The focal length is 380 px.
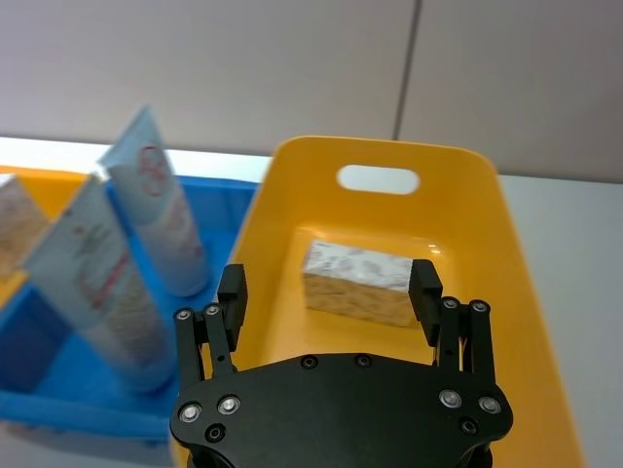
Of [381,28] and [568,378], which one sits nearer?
[568,378]

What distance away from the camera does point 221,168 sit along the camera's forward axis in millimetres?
538

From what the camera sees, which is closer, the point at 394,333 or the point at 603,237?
the point at 394,333

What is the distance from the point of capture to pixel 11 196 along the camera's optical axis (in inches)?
13.35

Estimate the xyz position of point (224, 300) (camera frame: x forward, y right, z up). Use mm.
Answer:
(164, -38, -29)

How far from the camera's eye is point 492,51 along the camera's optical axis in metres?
0.42

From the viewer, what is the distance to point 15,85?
518mm

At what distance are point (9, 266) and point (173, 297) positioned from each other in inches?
5.90

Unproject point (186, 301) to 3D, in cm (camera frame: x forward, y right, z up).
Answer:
(37.5, -12.5, -6.8)

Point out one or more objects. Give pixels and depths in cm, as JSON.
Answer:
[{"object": "flat carton", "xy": [359, 283], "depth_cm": 32.1}]

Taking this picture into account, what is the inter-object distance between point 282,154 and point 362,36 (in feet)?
0.60

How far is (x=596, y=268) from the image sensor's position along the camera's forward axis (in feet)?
1.38

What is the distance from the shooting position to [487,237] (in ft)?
1.08

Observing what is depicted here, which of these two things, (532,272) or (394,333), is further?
(532,272)

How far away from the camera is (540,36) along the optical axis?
405 mm

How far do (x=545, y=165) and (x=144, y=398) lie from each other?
1.821 feet

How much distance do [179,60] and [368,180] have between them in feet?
0.93

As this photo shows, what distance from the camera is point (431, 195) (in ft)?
1.29
